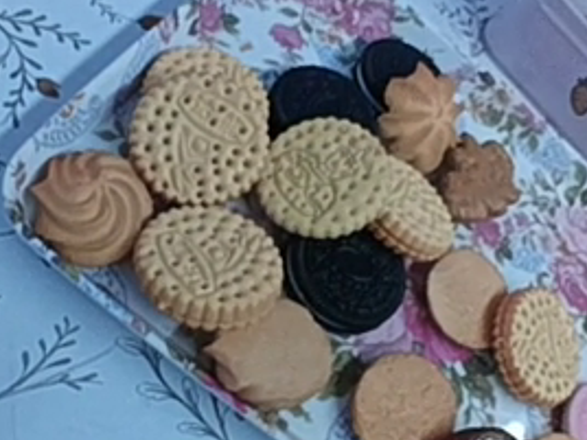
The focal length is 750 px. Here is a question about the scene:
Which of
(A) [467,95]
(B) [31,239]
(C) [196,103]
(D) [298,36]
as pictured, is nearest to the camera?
(B) [31,239]

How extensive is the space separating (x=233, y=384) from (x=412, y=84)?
14.7cm

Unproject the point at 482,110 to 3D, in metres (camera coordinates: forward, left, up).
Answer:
(0.355, -0.092, 0.054)

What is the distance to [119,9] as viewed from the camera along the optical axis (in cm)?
29.4

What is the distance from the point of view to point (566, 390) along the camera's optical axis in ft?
0.933

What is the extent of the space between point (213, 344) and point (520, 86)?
9.51 inches

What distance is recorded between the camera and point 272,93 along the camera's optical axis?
287 millimetres

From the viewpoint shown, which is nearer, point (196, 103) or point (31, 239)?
point (31, 239)

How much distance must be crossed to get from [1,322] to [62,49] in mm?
112

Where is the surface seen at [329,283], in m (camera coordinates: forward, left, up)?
(0.256, -0.012, -0.022)

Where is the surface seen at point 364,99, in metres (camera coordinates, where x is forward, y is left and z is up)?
(0.302, -0.029, 0.049)

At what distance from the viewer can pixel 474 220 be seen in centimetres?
30.7

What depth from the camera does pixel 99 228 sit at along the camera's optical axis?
0.230 m

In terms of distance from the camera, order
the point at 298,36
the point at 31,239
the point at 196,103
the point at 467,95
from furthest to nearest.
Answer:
the point at 467,95
the point at 298,36
the point at 196,103
the point at 31,239

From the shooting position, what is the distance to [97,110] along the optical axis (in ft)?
0.842

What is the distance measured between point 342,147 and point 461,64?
0.115m

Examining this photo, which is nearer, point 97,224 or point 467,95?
point 97,224

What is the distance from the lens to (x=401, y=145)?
303mm

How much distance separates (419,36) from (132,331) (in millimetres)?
208

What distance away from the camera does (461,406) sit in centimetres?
27.2

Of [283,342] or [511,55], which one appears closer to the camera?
[283,342]

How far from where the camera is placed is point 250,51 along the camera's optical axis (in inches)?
12.13

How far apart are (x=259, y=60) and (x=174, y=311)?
130 millimetres
